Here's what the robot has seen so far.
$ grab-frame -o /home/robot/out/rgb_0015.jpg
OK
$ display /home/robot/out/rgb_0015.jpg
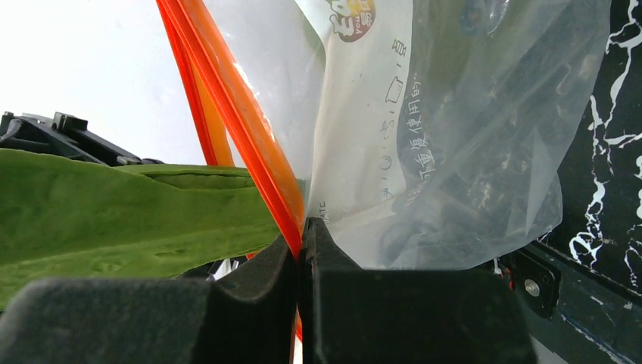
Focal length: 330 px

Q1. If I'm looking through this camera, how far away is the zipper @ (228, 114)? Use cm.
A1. around 10.2 centimeters

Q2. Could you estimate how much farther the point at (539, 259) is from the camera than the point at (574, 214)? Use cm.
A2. around 5.3 centimeters

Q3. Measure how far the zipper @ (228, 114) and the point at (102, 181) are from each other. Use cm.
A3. around 10.0 centimeters

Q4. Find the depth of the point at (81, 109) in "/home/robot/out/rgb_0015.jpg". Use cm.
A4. around 50.9 centimeters

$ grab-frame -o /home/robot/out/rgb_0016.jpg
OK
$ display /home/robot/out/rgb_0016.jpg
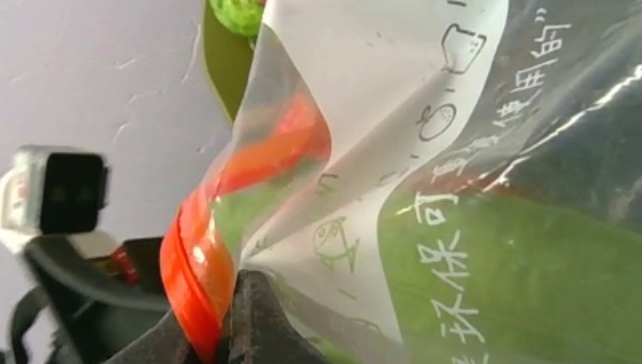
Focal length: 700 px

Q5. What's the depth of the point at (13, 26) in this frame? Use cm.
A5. around 59.6 centimeters

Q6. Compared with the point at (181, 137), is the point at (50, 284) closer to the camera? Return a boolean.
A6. true

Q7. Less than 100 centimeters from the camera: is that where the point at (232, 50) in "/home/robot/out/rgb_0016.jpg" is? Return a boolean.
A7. true

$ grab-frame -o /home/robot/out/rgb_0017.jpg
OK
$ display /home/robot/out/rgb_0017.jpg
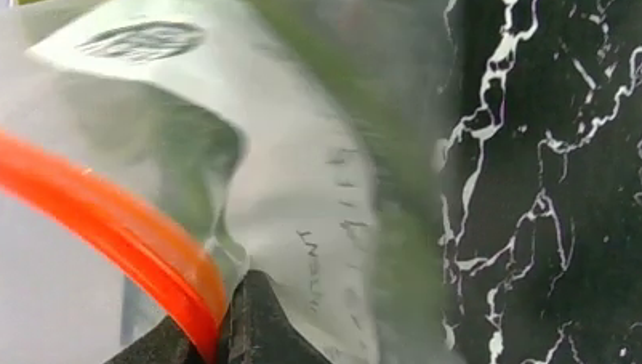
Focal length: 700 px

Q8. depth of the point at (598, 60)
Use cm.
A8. around 34.0 centimeters

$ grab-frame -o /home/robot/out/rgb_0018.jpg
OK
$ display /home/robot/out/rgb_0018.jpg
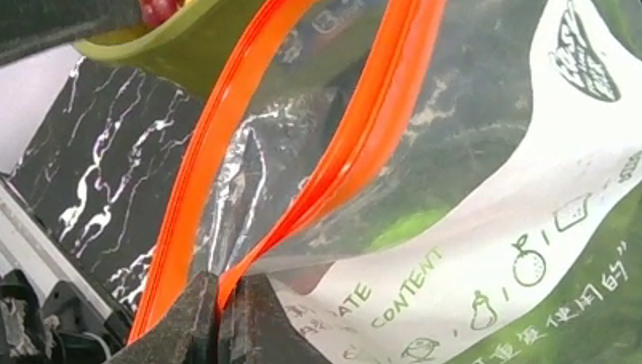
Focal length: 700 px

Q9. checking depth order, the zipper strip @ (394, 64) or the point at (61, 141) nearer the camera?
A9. the zipper strip @ (394, 64)

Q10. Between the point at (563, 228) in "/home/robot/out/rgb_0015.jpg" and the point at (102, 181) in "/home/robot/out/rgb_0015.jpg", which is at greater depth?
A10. the point at (563, 228) in "/home/robot/out/rgb_0015.jpg"

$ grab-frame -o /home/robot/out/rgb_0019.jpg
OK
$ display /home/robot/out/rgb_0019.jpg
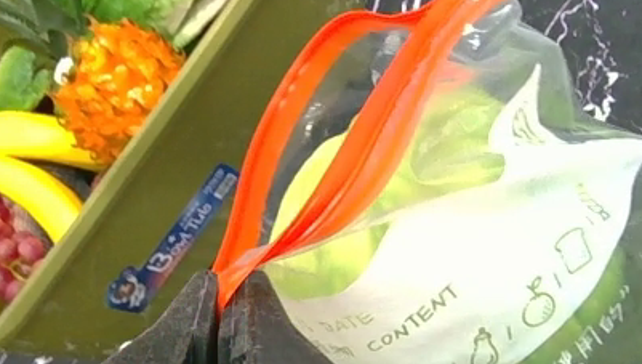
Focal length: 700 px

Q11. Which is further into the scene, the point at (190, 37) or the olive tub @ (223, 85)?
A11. the point at (190, 37)

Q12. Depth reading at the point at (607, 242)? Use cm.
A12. around 15.3 centimeters

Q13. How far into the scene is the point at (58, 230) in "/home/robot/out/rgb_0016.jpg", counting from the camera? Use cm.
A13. around 32.6 centimeters

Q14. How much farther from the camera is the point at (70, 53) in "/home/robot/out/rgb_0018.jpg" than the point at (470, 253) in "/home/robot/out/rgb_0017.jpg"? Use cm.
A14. 30.3 centimeters

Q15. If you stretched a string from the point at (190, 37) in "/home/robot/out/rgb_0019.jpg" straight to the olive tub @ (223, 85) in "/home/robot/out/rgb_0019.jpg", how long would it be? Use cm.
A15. around 12.9 centimeters

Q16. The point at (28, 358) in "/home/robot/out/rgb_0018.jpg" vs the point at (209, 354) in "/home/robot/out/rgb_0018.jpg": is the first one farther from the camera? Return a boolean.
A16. true

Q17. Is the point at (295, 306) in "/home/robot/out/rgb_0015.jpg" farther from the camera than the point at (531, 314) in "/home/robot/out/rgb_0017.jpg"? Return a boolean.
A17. false

